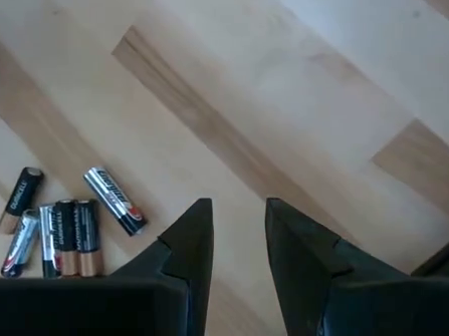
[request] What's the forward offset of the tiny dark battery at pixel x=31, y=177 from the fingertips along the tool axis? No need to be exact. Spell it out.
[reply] One hundred three millimetres
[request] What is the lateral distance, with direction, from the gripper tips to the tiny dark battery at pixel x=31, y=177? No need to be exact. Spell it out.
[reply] One hundred twenty-seven millimetres to the left
